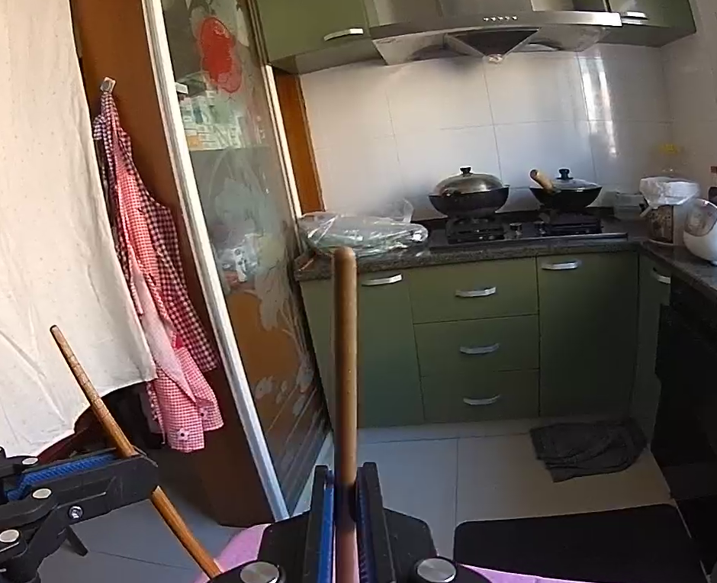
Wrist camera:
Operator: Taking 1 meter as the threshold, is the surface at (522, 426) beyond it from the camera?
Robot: Yes.
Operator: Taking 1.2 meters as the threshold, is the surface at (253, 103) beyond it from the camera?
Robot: Yes.
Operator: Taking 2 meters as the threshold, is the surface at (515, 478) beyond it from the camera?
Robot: No.
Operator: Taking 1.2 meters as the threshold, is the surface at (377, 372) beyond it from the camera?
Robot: Yes.
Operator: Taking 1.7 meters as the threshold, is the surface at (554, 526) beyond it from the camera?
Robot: No.
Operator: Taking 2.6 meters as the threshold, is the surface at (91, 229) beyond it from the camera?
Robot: No.
